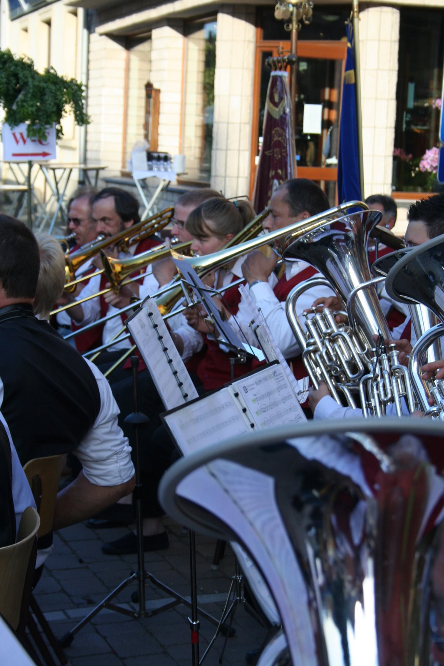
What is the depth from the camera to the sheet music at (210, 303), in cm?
255.1
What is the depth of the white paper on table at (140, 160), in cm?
970.3
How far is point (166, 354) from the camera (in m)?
2.268
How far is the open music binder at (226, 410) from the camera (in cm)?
188.6
